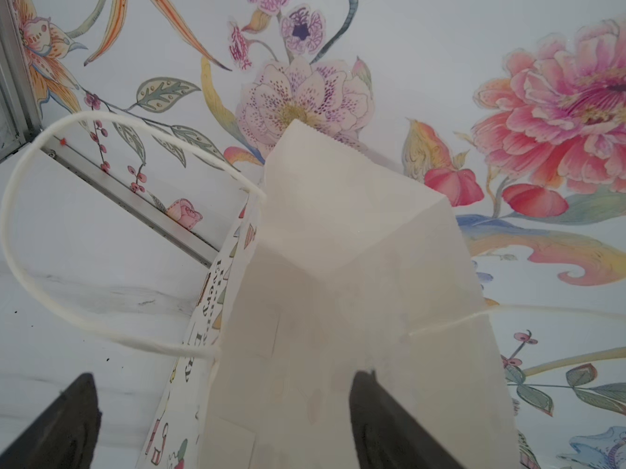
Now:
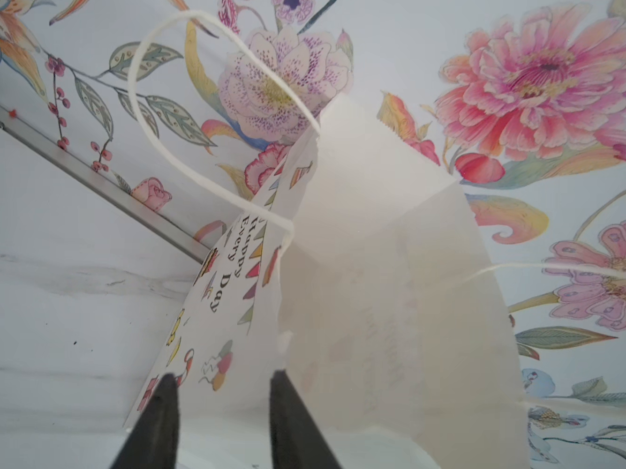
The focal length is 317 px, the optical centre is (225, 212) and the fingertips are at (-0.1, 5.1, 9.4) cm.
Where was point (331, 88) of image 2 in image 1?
[350, 115]
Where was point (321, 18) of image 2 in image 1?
[333, 47]
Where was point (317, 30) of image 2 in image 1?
[330, 59]
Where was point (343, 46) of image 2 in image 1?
[359, 74]
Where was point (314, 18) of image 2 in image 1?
[326, 48]
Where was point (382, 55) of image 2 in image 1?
[406, 81]
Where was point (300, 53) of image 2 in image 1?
[315, 82]
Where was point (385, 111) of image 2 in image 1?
[413, 138]
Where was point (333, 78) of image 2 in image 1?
[351, 106]
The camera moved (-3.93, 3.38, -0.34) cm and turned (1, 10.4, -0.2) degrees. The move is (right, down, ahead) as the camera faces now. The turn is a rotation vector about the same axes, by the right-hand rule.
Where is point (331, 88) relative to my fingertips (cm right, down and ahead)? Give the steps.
In image 1: (350, 115)
Lens distortion: small
With the camera's turn undone = (350, 115) rotated by (-1, -10.4, 0.2) degrees = (287, 126)
Disparity in x = 287 − 331 = -44 px
Pixels from centre = 287 − 225 = 62 px
Depth = (focal length × move right − pixels from centre × move ahead) ÷ disparity = (317 × (-3.93) − 62 × (-0.34)) ÷ (-44) = (-1245.81 − (-21.08)) ÷ (-44) = -1224.73 ÷ (-44) = 27.8 cm
Right of the camera ≈ 9.3 cm
Down from the camera ≈ -10.2 cm
From the fingertips = (right, down, depth) − fingertips = (9.3, -10.2, 27.8) − (-0.1, 5.1, 9.4) = (9.4, -15.3, 18.4) cm
Between the fingers? no
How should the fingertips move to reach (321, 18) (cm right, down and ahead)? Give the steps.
In image 1: (333, 47)
Lens distortion: small
With the camera's turn undone = (333, 47) rotated by (-1, -10.4, 0.2) degrees = (272, 61)
Disparity in x = 272 − 321 = -49 px
Pixels from centre = 272 − 225 = 47 px
Depth = (focal length × move right − pixels from centre × move ahead) ÷ disparity = (317 × (-3.93) − 47 × (-0.34)) ÷ (-49) = (-1245.81 − (-15.98)) ÷ (-49) = -1229.83 ÷ (-49) = 25.1 cm
Right of the camera ≈ 7.7 cm
Down from the camera ≈ -14.4 cm
From the fingertips = (right, down, depth) − fingertips = (7.7, -14.4, 25.1) − (-0.1, 5.1, 9.4) = (7.8, -19.5, 15.7) cm
Between the fingers? no
